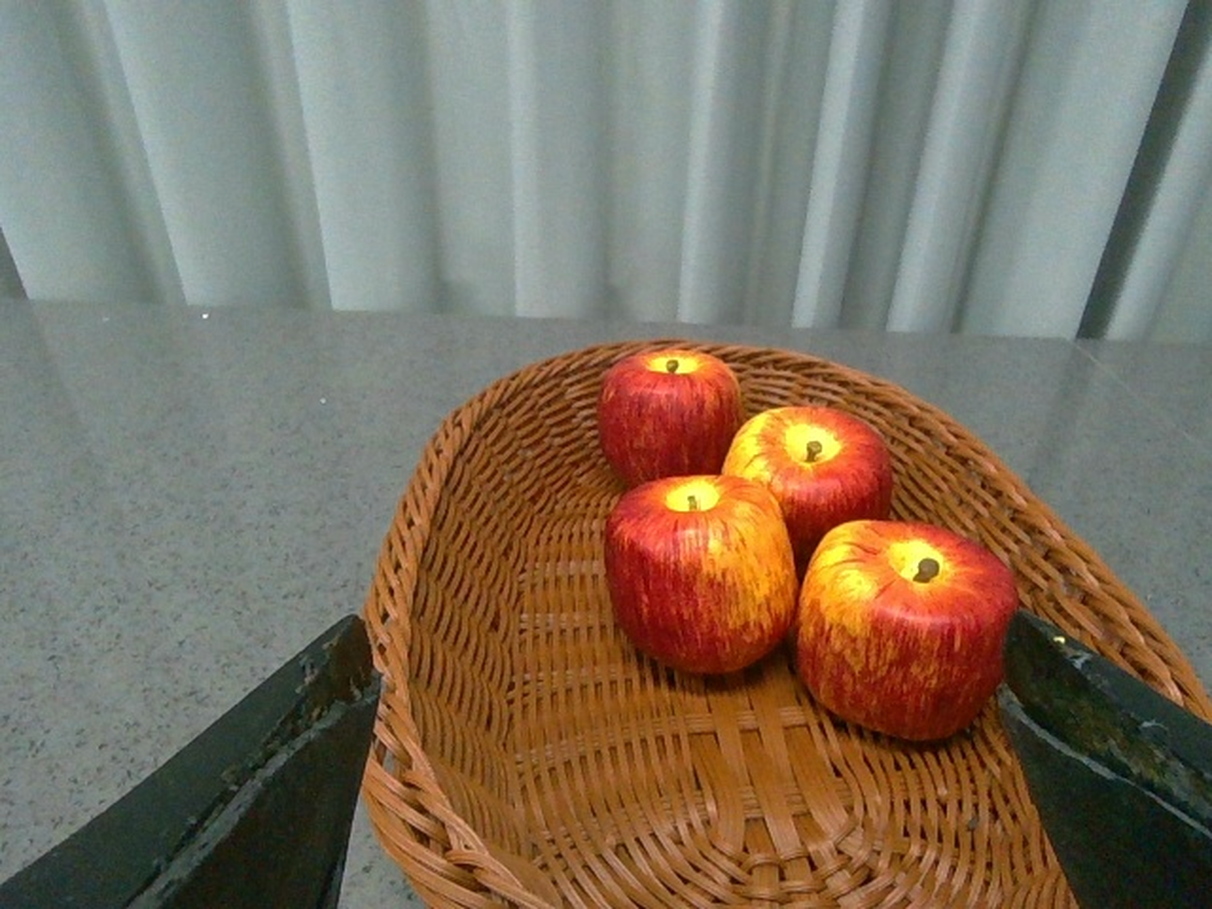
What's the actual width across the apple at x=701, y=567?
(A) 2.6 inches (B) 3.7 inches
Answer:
(A)
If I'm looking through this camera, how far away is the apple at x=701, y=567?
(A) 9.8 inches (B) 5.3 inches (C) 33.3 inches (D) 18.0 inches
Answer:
(A)
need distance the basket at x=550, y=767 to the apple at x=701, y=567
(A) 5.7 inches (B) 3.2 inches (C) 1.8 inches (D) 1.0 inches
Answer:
(B)
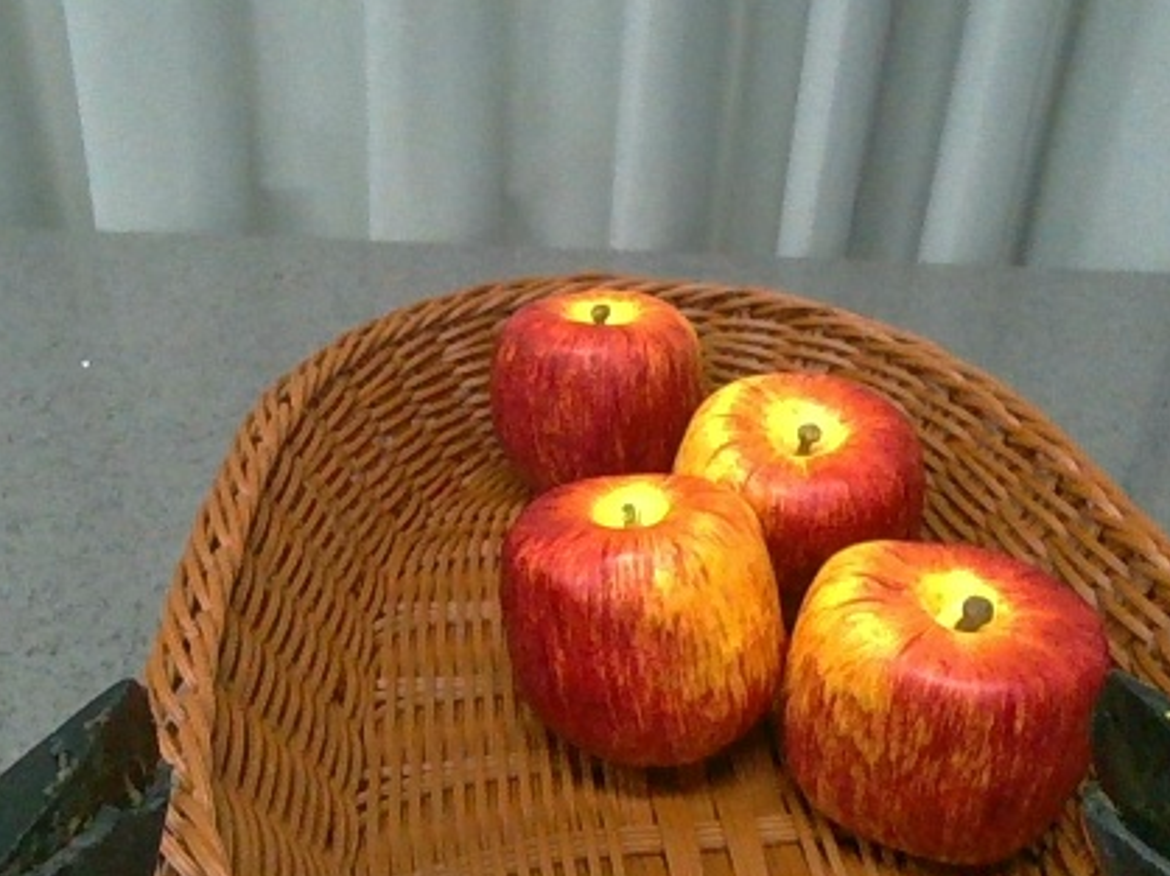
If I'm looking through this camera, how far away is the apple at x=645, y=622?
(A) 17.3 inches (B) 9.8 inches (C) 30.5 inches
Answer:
(B)
